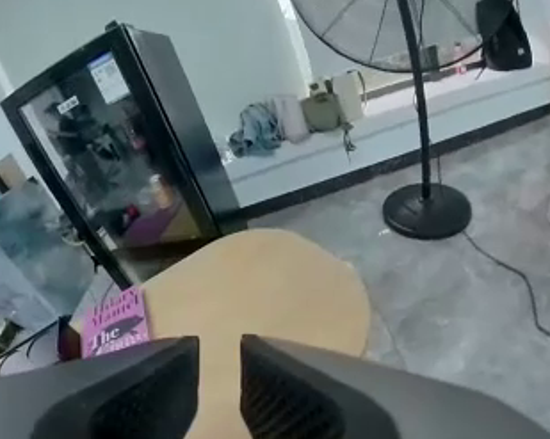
In this image, which is closer: the surface at x=79, y=262 or the surface at x=31, y=139?
The surface at x=31, y=139.
I'm checking: the surface at x=191, y=224 further than 0.3 metres from the camera? Yes or no?
Yes.
Check whether the distance from the camera to the surface at x=29, y=166 is below 0.51 metres. Yes or no?
No.
Camera distance of the surface at x=118, y=208 (meters)?
Approx. 0.668 metres.
